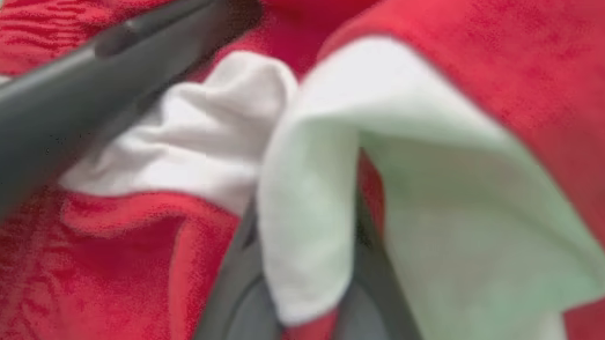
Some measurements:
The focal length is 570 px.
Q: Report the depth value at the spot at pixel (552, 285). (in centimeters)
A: Depth: 7.9 cm.
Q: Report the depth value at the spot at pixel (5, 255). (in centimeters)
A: Depth: 10.9 cm.
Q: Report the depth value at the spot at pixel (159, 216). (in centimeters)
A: Depth: 10.0 cm.
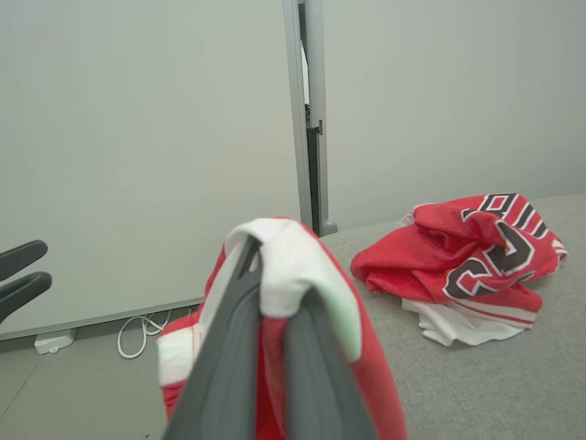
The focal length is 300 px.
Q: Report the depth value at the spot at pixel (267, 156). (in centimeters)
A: Depth: 69.7 cm.
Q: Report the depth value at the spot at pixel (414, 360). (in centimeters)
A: Depth: 26.9 cm.
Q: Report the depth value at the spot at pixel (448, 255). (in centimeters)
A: Depth: 28.7 cm.
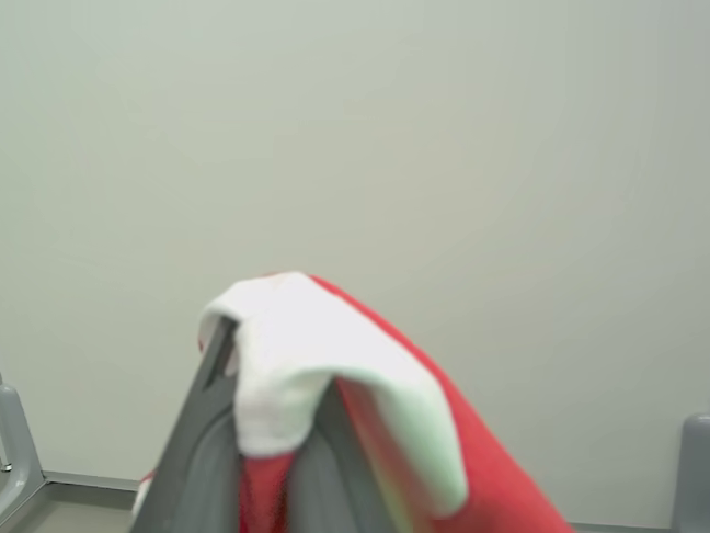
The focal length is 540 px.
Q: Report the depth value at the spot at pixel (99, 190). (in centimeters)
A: Depth: 66.5 cm.
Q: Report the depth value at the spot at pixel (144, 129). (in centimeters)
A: Depth: 63.1 cm.
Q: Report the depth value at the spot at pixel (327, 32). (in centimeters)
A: Depth: 57.1 cm.
